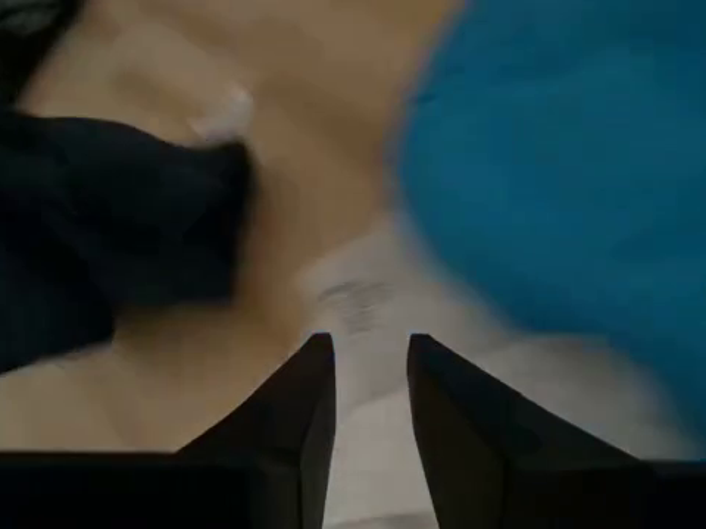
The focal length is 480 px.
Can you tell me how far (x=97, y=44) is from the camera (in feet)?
1.559

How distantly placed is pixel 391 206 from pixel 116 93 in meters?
0.316

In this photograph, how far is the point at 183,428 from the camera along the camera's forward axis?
0.307 m

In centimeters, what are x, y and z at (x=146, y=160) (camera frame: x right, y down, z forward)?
(-11.6, -5.8, 26.1)

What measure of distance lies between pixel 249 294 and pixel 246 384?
5.9cm

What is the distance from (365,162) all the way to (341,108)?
49 millimetres

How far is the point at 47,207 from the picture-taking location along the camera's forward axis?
242 millimetres

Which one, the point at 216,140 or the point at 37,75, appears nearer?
the point at 216,140

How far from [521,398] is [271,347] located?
0.240 meters

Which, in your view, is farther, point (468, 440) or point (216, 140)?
point (216, 140)

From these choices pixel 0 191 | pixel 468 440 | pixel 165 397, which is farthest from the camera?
pixel 165 397

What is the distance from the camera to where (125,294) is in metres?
0.282

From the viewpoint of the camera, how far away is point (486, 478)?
6.5 centimetres

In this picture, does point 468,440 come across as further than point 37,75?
No

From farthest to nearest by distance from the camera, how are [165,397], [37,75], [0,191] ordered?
[37,75] > [165,397] > [0,191]

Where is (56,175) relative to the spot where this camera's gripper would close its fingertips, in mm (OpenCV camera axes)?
(-156, -65, 124)

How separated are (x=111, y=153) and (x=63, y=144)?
0.023m

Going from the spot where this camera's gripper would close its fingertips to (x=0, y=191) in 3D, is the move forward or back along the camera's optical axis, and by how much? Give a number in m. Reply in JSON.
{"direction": "forward", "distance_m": 0.121}

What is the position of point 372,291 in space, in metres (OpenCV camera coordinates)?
(0.011, 0.016, 0.280)

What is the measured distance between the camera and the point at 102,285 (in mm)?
271

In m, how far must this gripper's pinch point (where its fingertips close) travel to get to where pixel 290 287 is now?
0.200

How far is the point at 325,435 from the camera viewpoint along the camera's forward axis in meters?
0.078

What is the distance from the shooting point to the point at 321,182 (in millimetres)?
317

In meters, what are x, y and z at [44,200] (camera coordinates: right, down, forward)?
(-0.161, -0.033, 0.238)

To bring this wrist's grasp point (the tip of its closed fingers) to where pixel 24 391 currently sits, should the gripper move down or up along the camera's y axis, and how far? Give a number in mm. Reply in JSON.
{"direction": "down", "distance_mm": 87}

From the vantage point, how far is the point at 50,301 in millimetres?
236

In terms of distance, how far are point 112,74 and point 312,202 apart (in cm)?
28.6
